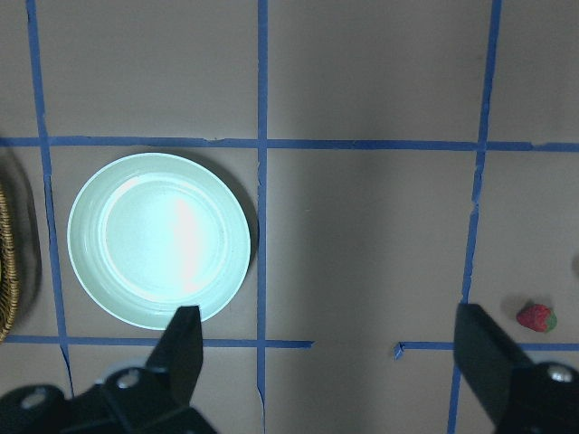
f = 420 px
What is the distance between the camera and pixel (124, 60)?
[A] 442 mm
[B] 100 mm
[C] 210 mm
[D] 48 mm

A

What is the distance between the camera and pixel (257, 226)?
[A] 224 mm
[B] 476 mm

B

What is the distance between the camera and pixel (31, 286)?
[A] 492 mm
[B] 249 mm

A

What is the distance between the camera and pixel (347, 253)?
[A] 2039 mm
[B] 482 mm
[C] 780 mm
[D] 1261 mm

B

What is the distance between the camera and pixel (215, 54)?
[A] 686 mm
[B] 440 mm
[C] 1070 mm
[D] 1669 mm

B

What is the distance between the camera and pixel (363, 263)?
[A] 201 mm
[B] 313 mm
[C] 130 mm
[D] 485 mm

D

